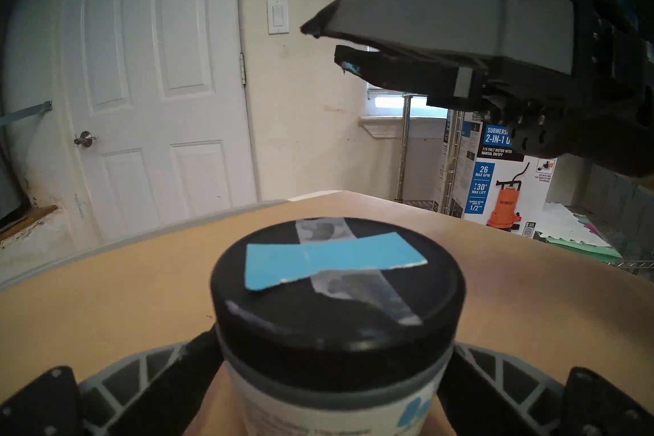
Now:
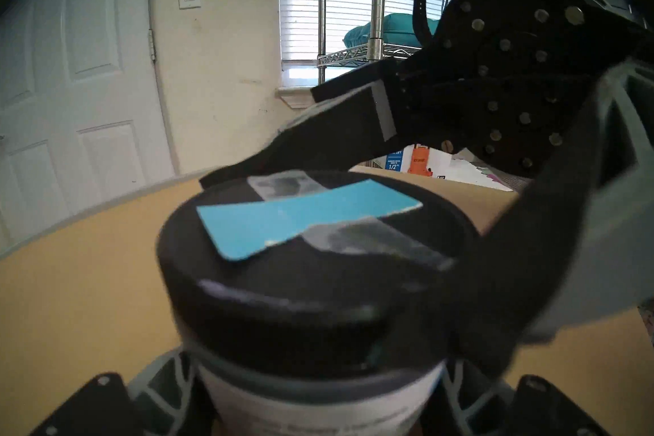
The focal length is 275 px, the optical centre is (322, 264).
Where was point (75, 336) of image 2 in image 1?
hidden
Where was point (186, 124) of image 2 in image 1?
[270, 148]
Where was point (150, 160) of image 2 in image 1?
[234, 178]
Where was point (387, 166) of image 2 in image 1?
[467, 208]
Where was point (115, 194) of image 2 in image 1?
[201, 206]
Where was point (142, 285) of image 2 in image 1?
[141, 337]
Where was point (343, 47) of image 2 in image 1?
hidden
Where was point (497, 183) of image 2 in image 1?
[591, 236]
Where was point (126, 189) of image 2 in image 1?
[211, 203]
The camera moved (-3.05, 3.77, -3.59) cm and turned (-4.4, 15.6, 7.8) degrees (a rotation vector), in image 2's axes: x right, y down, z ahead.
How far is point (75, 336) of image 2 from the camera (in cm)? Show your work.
Same point in image 1: hidden, so can't triangulate
Depth ≈ 12.3 cm
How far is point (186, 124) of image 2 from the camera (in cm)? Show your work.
Same point in image 1: (270, 148)
Lens distortion: too large to triangulate
Depth ≈ 90.9 cm
